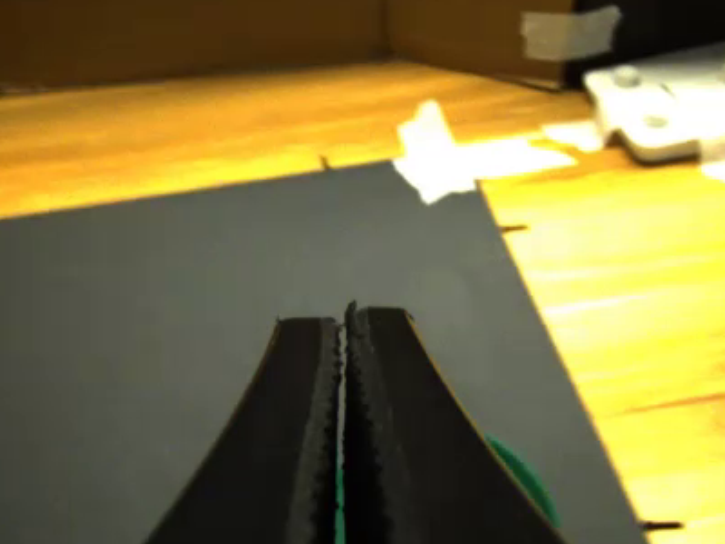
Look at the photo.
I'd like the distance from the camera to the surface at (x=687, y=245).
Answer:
44.4 cm
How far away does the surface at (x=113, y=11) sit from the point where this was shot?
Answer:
50.9 cm
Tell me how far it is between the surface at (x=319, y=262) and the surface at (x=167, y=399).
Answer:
8.6 cm
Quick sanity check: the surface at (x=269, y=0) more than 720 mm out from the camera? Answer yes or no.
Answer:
no
